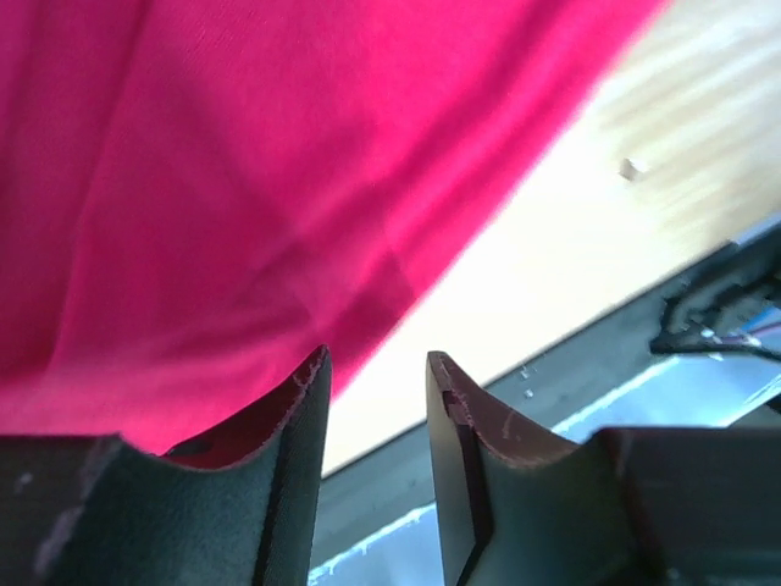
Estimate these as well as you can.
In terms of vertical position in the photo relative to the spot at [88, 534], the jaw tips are further up.
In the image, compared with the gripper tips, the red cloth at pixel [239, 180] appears higher.
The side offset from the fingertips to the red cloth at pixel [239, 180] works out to 33 mm to the left.
